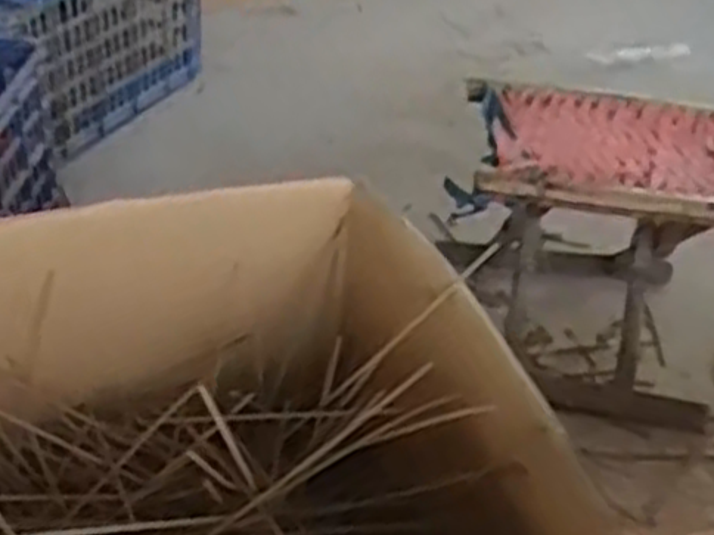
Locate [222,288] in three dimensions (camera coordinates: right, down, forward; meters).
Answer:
(-0.108, 0.017, 0.855)

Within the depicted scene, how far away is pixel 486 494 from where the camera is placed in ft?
2.164

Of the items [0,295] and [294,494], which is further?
[0,295]

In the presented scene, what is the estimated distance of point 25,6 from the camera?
1295mm

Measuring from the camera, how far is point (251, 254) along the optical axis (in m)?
0.842

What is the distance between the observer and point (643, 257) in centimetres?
119.9

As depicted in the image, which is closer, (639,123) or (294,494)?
(294,494)

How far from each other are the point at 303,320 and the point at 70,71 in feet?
2.480

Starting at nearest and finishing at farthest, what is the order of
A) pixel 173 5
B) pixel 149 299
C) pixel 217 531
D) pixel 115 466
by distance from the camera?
pixel 217 531 < pixel 115 466 < pixel 149 299 < pixel 173 5

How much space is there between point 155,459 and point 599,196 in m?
0.541

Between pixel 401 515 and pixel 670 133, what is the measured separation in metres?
0.696

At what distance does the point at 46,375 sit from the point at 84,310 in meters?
0.071

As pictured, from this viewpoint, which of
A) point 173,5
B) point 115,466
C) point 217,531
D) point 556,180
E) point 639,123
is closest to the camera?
point 217,531

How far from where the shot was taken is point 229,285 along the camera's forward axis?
857 millimetres

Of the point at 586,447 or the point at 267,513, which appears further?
the point at 586,447

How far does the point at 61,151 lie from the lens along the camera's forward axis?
1.448 m

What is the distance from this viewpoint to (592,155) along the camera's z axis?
1.123 meters

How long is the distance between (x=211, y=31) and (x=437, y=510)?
1.190 metres

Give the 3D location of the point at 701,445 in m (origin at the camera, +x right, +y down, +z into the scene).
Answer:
(0.369, 0.192, 1.160)

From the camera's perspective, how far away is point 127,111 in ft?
5.055

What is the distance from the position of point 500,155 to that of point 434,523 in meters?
0.527

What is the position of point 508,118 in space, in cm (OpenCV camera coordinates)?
(16.5, -16.3, 117.3)

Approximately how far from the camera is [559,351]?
1275mm
